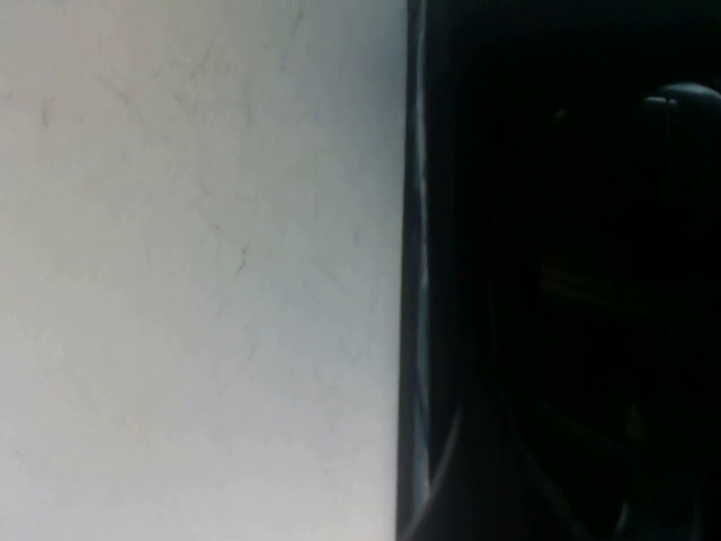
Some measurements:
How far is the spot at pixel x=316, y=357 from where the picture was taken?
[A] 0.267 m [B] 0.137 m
[B] 0.137 m
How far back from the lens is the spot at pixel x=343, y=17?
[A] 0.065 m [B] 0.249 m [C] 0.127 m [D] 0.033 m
[C] 0.127 m
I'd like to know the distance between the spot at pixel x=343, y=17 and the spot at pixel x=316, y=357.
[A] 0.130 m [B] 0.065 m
[B] 0.065 m
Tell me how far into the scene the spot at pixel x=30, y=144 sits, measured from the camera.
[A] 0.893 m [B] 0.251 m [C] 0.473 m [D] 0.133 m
[D] 0.133 m
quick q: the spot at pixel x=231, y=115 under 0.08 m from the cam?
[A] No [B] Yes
[A] No
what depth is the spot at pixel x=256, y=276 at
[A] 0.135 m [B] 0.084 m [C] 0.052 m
[A] 0.135 m
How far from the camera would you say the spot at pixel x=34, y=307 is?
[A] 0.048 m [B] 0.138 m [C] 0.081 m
[B] 0.138 m
